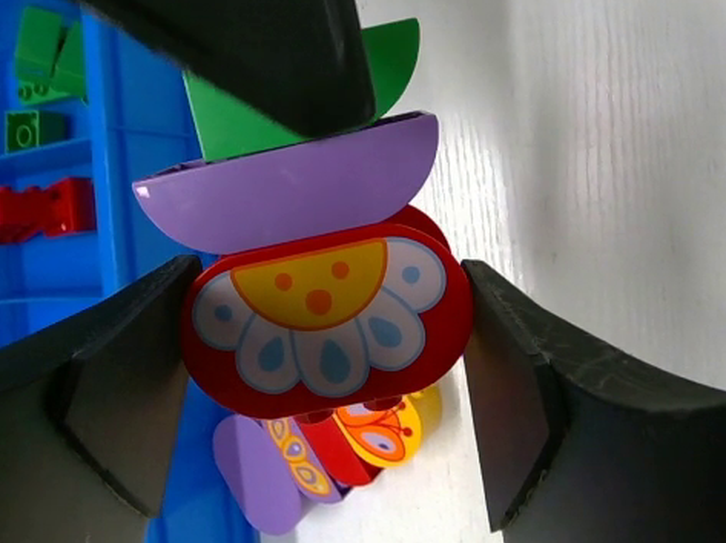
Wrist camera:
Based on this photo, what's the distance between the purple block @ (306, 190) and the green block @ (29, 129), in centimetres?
The vector from the purple block @ (306, 190) to the green block @ (29, 129) has a length of 32.8 centimetres.
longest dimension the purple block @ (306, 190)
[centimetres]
The longest side of the purple block @ (306, 190) is approximately 5.9 centimetres.
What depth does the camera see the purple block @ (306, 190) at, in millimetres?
The camera is separated from the purple block @ (306, 190) by 122 millimetres.
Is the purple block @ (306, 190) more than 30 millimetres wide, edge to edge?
no
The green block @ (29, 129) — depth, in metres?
Measured from the camera, the green block @ (29, 129) is 0.381 metres away.
